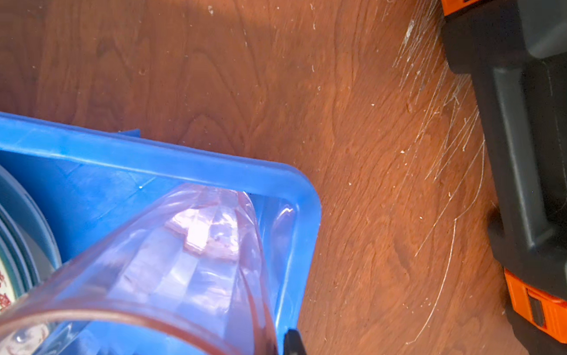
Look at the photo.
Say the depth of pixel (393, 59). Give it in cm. 22.1 centimetres
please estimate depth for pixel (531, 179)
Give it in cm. 19.5 centimetres
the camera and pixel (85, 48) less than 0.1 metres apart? no
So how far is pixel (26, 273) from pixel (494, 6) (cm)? 30.4 centimetres
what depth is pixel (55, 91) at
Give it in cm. 19.5 centimetres
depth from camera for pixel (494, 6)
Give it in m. 0.166 metres
